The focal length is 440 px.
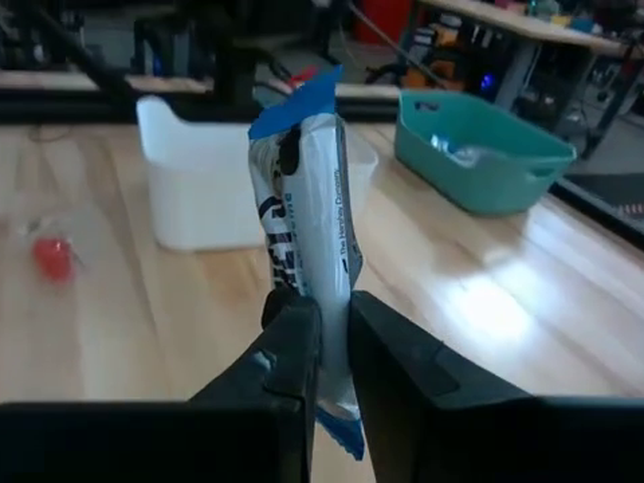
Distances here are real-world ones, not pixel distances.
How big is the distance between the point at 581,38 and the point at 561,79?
1.558 feet

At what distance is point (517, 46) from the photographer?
9.503ft

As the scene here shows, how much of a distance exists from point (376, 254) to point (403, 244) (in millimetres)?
37

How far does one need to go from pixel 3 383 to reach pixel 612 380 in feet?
1.338

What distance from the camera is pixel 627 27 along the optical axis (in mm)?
3134

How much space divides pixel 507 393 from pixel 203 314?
0.267 m

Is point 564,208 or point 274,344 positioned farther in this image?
point 564,208

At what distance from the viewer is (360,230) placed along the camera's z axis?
17.18 inches

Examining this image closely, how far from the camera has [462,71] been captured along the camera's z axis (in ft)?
10.470

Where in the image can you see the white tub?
(195, 181)

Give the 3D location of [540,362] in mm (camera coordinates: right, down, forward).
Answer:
(164, 91, 336)

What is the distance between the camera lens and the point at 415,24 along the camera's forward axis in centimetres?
343.1

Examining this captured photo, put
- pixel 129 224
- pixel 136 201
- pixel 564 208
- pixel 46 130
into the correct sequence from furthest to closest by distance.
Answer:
pixel 564 208 → pixel 46 130 → pixel 136 201 → pixel 129 224

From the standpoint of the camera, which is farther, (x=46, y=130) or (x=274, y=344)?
(x=46, y=130)

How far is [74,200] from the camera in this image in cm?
38.2

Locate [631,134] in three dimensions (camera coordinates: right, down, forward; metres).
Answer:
(2.874, -0.992, 4.181)

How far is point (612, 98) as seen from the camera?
3.421 metres

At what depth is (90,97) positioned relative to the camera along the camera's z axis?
0.520 m
